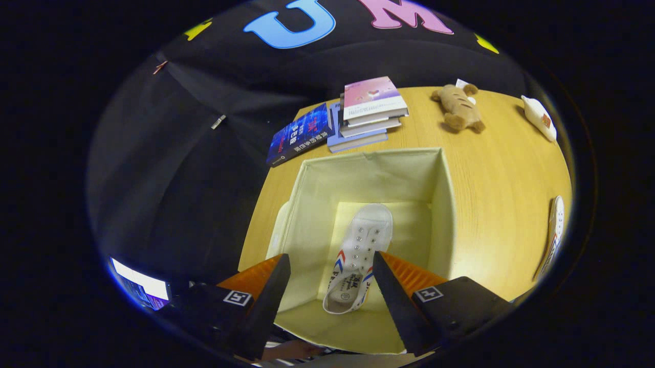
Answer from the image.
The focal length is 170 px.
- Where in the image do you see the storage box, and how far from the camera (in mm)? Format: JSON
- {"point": [445, 204], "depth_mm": 161}
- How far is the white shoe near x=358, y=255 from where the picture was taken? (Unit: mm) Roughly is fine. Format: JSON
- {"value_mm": 268}
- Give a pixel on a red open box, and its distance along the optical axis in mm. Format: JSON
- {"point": null, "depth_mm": null}
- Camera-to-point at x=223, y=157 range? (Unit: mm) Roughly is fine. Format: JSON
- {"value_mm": 751}
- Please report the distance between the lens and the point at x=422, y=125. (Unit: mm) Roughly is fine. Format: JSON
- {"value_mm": 388}
